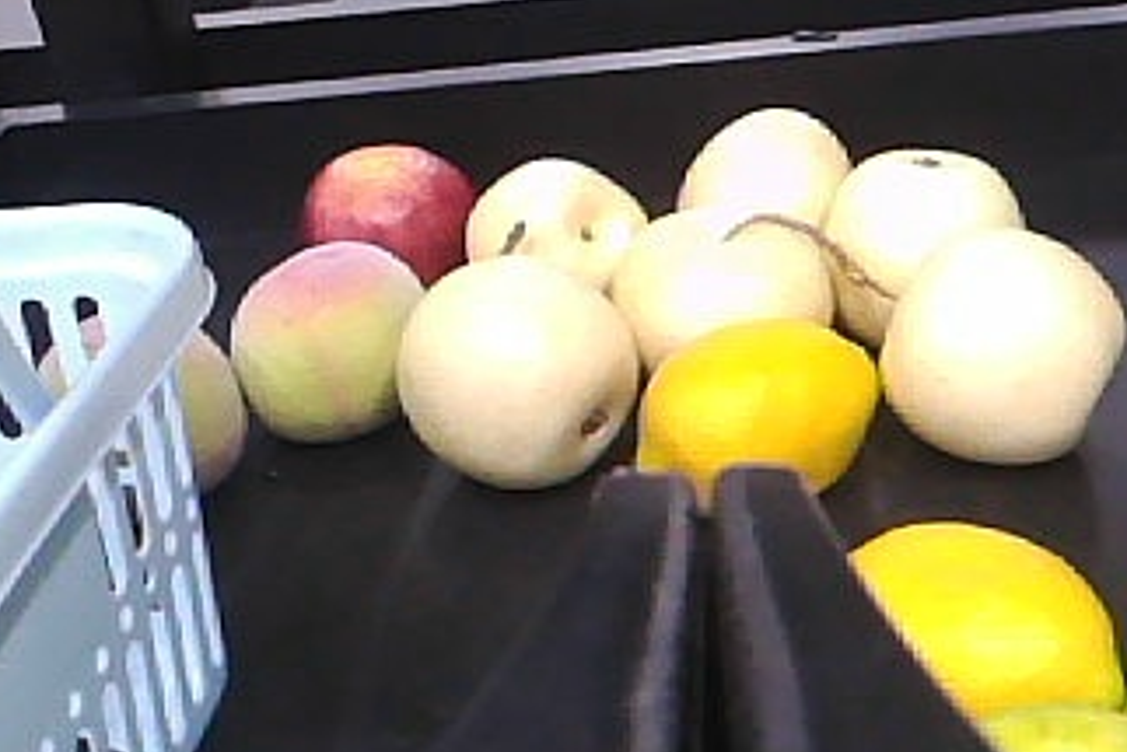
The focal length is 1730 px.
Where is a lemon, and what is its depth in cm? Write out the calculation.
Position in the image: (771, 393)
Opposite edges: (642, 407), (873, 407)
Apparent size = 873 − 642 = 231 px
Physical size ≈ 7.8 cm
Depth = focal length × physical size ÷ apparent size = 1730 × 7.8 ÷ 231 = 58.4 cm
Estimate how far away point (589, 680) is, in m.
0.087
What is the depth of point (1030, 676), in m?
0.438
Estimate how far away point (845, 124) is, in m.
0.816
